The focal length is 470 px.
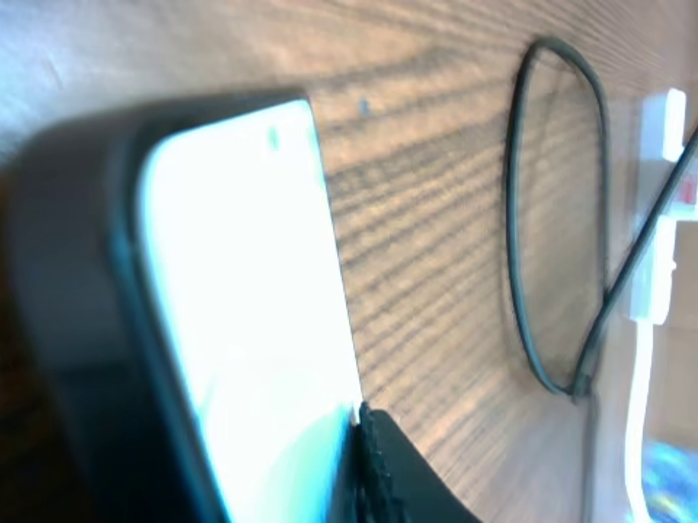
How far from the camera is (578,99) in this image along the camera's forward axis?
0.860ft

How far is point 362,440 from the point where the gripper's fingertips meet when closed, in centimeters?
1.9

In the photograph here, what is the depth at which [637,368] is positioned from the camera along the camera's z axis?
50.5cm

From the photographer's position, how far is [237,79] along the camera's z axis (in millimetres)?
85

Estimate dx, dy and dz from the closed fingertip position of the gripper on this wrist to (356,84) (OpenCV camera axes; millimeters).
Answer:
(8, -76, 18)

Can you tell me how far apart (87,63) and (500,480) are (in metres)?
0.23

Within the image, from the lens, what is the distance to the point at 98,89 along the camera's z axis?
0.07 meters

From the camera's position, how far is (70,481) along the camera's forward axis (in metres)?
0.07

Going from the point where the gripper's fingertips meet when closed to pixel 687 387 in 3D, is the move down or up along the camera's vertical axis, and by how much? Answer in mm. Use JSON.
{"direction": "down", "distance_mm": 174}

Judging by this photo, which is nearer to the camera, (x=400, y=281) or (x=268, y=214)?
(x=268, y=214)

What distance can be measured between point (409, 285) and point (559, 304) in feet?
0.53

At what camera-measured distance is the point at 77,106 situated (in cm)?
6.4

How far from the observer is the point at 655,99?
40.9 cm

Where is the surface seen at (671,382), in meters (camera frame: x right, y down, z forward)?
(0.540, 0.204, 0.820)

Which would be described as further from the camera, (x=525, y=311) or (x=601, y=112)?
(x=601, y=112)

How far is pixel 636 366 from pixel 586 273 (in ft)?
0.85

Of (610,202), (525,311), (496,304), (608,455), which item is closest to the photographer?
(496,304)

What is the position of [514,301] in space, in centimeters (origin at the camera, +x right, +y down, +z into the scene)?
(6.8, 1.7, 19.9)

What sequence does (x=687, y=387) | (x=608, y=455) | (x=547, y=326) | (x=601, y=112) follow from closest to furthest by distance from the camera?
(x=547, y=326)
(x=601, y=112)
(x=608, y=455)
(x=687, y=387)

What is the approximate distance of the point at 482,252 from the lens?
178mm

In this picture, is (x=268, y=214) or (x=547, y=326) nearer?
(x=268, y=214)

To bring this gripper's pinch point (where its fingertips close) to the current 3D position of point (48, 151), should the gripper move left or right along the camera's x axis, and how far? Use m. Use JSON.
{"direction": "left", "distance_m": 0.032}

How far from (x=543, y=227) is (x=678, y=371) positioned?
0.76m

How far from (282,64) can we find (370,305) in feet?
0.20

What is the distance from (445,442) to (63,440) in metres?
0.13

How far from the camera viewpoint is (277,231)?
0.263 feet

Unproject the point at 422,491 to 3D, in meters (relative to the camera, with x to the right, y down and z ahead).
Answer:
(0.010, 0.030, 0.062)
